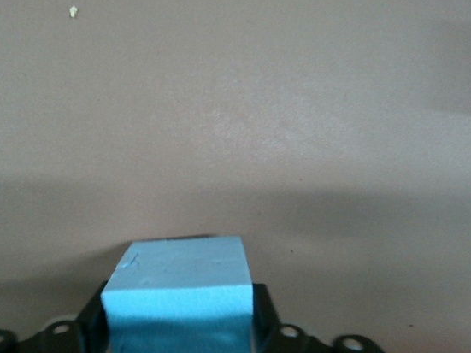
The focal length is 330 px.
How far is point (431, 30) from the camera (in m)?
0.219
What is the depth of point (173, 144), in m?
0.184
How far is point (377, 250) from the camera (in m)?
0.222
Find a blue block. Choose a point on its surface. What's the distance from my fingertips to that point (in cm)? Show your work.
Where the fingertips would meet: pixel (184, 310), depth ≈ 16.4 cm
Blue block: pixel (177, 295), depth ≈ 12.5 cm
Forward = object depth - fingertip depth = 12.5 - 16.4 = -3.9 cm
Right of the fingertips ≈ 0.0 cm
Down from the fingertips ≈ -2.1 cm
Straight-line distance = sqrt(forward^2 + right^2 + down^2) = sqrt((-3.9)^2 + 0.0^2 + (-2.1)^2) = 4.4 cm
